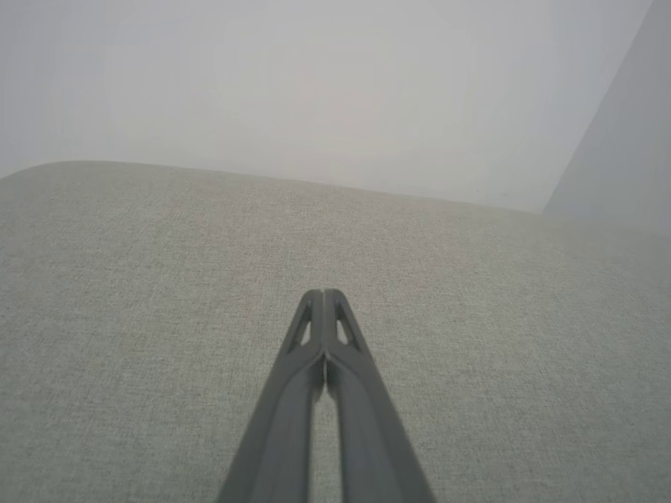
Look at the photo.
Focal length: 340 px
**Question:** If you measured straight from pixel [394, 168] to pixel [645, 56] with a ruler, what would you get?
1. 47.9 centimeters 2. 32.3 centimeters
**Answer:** 1. 47.9 centimeters

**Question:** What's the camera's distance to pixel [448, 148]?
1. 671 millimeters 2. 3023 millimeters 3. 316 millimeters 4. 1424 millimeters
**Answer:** 1. 671 millimeters

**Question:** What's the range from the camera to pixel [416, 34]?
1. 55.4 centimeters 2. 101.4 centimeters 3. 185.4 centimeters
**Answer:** 1. 55.4 centimeters

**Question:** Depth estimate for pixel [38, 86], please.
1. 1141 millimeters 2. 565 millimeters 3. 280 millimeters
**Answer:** 2. 565 millimeters

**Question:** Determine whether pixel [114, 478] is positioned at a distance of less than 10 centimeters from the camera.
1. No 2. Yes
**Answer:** 1. No

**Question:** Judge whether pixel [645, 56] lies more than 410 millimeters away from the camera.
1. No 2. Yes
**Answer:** 2. Yes

